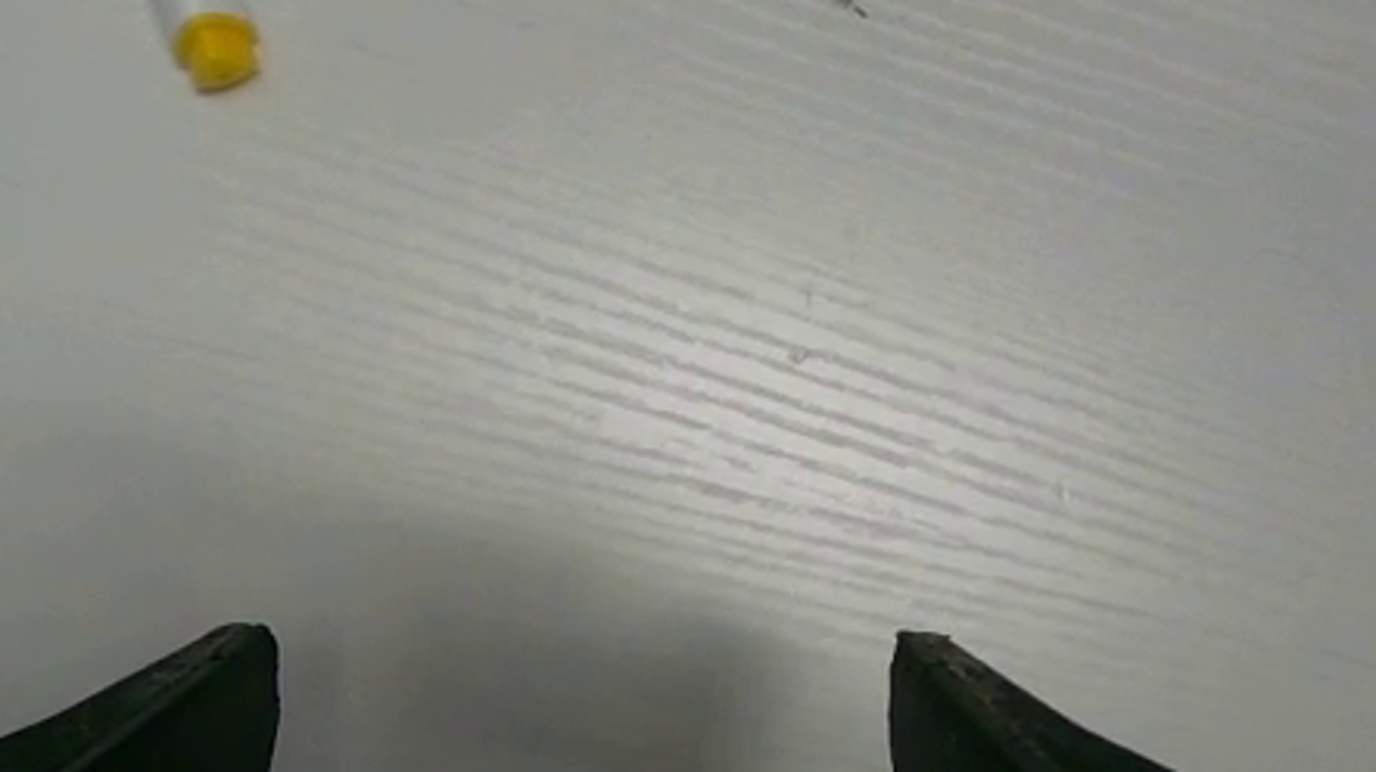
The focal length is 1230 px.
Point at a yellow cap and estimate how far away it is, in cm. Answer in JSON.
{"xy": [219, 42], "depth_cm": 18.4}
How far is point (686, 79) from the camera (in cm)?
19.5
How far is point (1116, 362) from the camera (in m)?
0.20
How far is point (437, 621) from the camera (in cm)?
19.3
